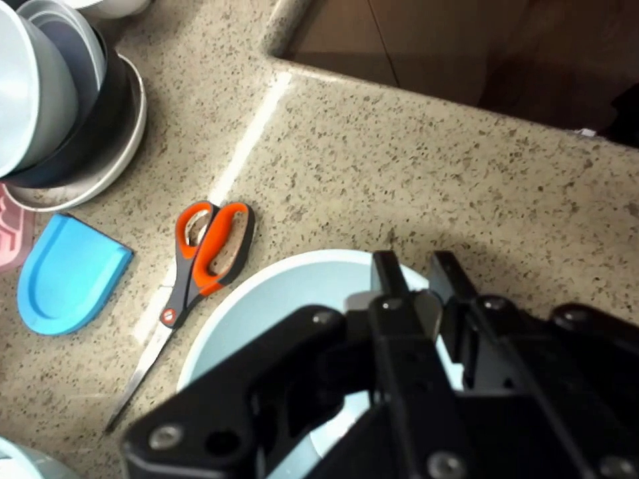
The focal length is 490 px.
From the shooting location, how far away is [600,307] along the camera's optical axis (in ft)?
0.979

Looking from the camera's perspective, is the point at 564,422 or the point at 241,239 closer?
the point at 564,422

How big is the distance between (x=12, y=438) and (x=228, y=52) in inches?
15.92

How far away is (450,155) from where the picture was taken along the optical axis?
367mm

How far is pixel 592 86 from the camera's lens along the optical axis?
1221 millimetres

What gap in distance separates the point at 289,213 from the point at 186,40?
24.9 cm

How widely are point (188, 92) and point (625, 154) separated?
1.264 feet

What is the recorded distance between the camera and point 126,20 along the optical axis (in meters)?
0.561

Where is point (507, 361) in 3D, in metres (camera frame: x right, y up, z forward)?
(0.038, -0.025, 0.098)

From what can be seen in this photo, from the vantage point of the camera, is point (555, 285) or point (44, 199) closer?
point (555, 285)

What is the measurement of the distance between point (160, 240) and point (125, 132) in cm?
11.0

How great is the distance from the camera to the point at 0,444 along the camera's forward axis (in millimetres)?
308

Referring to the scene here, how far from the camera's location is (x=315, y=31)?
0.551m

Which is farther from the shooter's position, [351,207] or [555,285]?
[351,207]

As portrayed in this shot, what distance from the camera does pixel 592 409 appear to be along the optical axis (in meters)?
0.081

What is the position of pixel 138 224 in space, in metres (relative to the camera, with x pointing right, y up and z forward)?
(-0.168, 0.014, 0.458)

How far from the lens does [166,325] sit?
397 mm

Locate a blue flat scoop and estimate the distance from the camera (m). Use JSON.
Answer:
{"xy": [74, 276], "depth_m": 0.457}
